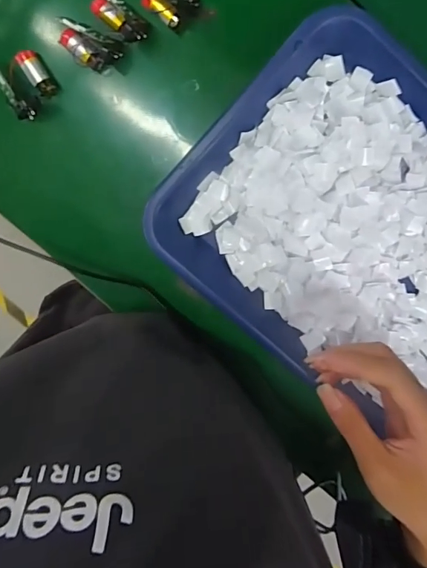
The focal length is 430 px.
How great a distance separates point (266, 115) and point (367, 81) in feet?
0.29

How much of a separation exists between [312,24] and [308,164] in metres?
0.11

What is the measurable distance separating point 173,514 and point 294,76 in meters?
0.31

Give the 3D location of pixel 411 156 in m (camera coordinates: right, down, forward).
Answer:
(0.164, -0.107, 0.330)

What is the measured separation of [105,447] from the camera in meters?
0.23

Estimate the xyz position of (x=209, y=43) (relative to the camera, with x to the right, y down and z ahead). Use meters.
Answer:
(-0.005, -0.373, 0.603)

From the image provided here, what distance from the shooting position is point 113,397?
0.26m

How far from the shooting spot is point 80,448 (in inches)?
8.94

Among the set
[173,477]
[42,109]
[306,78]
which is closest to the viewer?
[173,477]

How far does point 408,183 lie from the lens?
0.34 metres

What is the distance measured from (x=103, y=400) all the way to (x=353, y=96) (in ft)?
0.96

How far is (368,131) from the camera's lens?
1.080 feet

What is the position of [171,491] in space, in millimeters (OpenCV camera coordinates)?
(-18, 94, 219)

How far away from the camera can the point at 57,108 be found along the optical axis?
71.5cm

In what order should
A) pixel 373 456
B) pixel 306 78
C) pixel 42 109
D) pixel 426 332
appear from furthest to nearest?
1. pixel 42 109
2. pixel 426 332
3. pixel 306 78
4. pixel 373 456

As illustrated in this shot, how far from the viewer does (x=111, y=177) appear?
813 millimetres

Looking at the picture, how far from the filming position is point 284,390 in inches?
16.76

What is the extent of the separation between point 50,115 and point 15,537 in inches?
27.22

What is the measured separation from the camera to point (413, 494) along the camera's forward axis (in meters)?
0.29

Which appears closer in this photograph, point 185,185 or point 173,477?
point 173,477

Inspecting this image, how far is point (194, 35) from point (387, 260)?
473mm

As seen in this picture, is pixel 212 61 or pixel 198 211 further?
pixel 212 61
